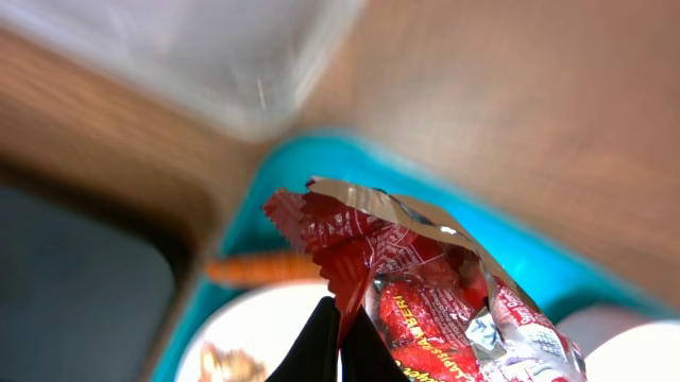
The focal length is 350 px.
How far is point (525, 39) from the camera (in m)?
0.22
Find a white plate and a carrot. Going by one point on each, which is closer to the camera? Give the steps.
White plate: at (256, 325), depth ≈ 23.5 cm
Carrot: at (253, 270), depth ≈ 20.9 cm
Compare the depths: 20.9 < 23.5
Closer: carrot
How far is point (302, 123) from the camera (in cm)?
22.3
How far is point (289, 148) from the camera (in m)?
0.22
